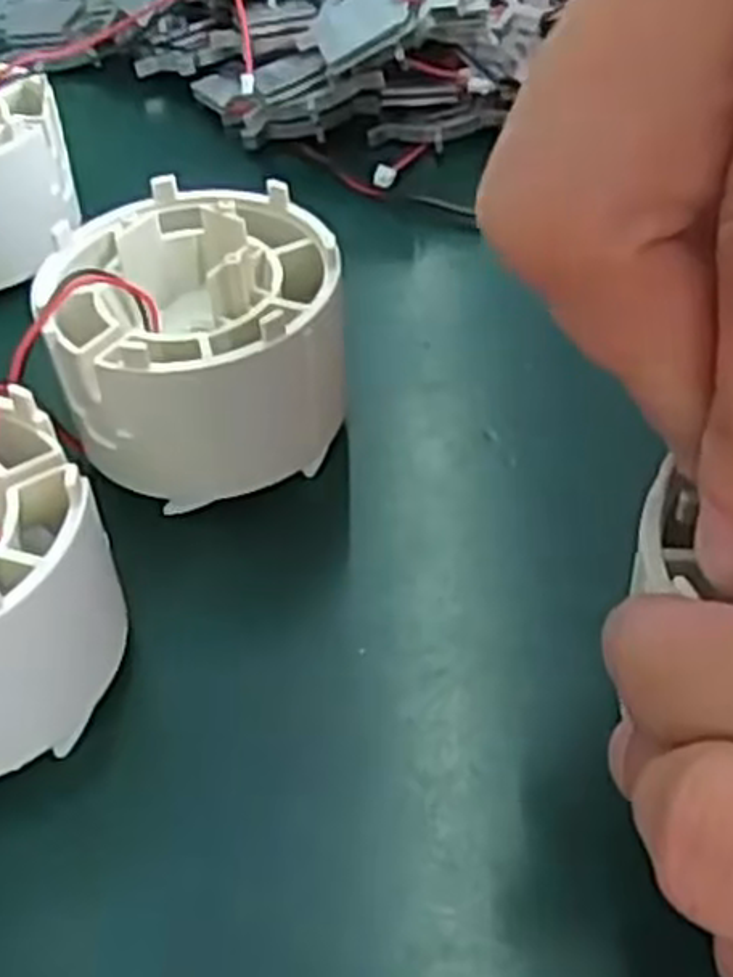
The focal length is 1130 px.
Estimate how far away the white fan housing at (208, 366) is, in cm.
20.1
